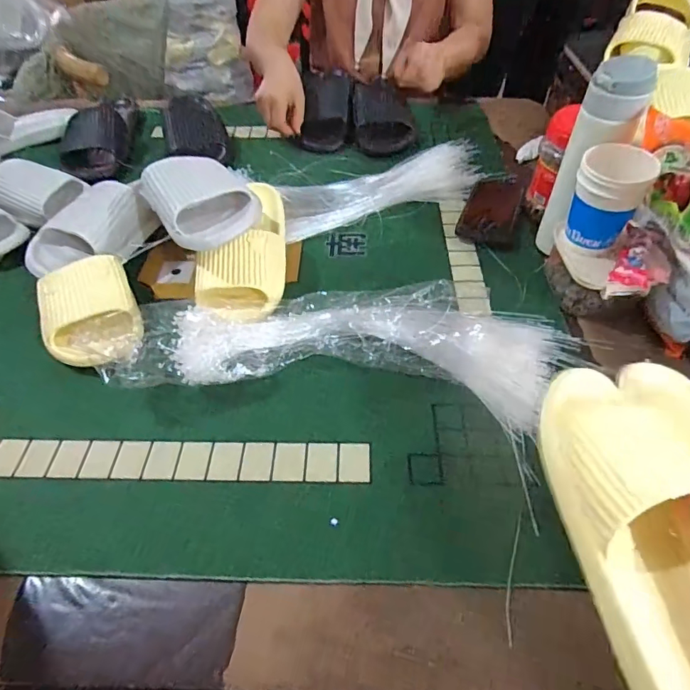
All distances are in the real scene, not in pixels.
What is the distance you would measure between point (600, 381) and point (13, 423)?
1.977 ft

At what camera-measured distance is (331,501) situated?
1.379 ft

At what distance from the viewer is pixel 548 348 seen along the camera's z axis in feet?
1.650

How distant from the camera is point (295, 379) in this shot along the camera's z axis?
20.36 inches

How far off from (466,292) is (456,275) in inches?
1.30

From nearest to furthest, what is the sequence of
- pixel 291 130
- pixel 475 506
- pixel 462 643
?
1. pixel 462 643
2. pixel 475 506
3. pixel 291 130

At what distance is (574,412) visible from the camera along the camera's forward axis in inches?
13.52

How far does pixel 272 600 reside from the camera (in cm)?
37.2

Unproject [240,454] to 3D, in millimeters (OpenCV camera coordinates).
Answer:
(-102, 106, 453)

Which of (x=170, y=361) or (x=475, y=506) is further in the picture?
(x=170, y=361)

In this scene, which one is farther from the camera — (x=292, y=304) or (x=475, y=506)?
(x=292, y=304)

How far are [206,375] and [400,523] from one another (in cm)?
24.0

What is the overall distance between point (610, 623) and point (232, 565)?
0.916ft

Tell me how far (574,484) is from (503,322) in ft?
0.857

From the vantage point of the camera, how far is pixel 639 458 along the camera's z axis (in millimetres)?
317

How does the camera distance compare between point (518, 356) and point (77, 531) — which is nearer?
point (77, 531)

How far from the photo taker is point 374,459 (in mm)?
443

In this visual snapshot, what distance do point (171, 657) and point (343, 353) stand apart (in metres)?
0.309

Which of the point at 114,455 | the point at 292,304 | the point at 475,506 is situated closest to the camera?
the point at 475,506

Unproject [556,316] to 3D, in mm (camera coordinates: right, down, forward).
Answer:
(257, -34, 565)

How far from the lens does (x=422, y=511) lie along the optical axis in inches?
16.23

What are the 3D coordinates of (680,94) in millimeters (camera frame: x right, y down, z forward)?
(436, -325, 604)

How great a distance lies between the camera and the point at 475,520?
404 mm
